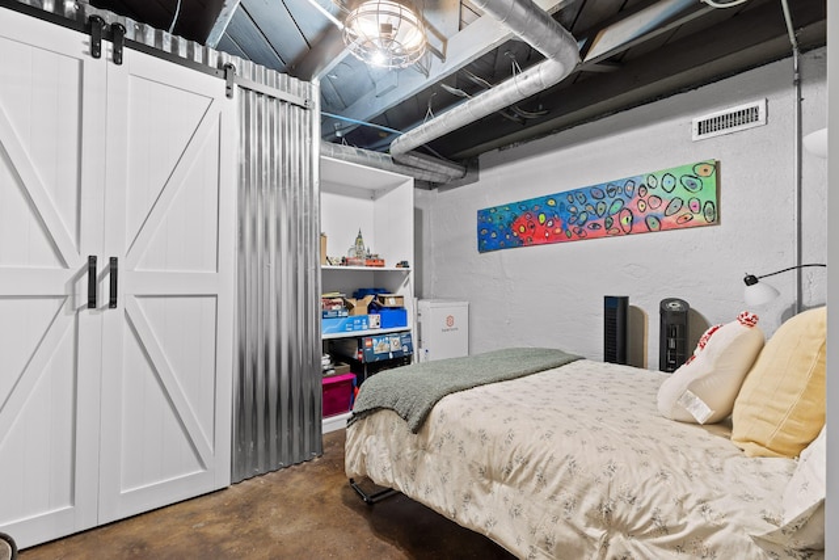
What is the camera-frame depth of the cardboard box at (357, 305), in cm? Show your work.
Opposite edges: (345, 302), (373, 298)
Real size across the view ≈ 23.8 cm
Size in pixels = √((373 - 345)² + (302 - 298)²) = 28 px
Focal length ≈ 400 px
Depth = focal length × real size / size in pixels = 400 × 23.8 / 28 = 340.0 cm
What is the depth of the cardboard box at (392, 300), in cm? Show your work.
Opposite edges: (375, 300), (404, 300)
Real size across the view ≈ 25.1 cm
Size in pixels = 404 - 375 = 29 px
Depth = focal length × real size / size in pixels = 400 × 25.1 / 29 = 346.2 cm
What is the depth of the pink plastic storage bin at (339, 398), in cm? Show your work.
Opposite edges: (338, 374), (338, 415)
Real size across the view ≈ 31.9 cm
Size in pixels = 415 - 374 = 41 px
Depth = focal length × real size / size in pixels = 400 × 31.9 / 41 = 311.2 cm
